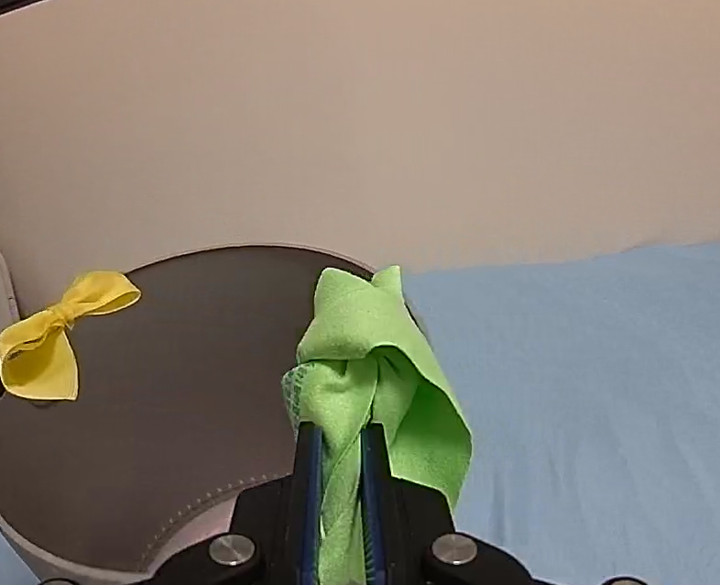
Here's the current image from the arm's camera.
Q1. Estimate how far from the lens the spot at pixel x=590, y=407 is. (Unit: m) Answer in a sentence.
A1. Along the camera's viewing axis, the spot at pixel x=590, y=407 is 0.582 meters out.

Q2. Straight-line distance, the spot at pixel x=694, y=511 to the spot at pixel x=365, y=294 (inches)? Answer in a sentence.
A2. Taking depth into account, the spot at pixel x=694, y=511 and the spot at pixel x=365, y=294 are 19.4 inches apart.

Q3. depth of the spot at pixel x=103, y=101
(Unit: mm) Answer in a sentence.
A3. The distance between the lens and the spot at pixel x=103, y=101 is 713 millimeters.

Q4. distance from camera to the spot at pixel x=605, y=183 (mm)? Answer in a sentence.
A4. The z-distance from the camera to the spot at pixel x=605, y=183 is 818 millimeters.

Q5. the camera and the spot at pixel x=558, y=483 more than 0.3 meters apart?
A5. yes

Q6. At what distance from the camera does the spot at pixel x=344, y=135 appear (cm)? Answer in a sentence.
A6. The camera sees the spot at pixel x=344, y=135 at a depth of 76.6 centimeters.

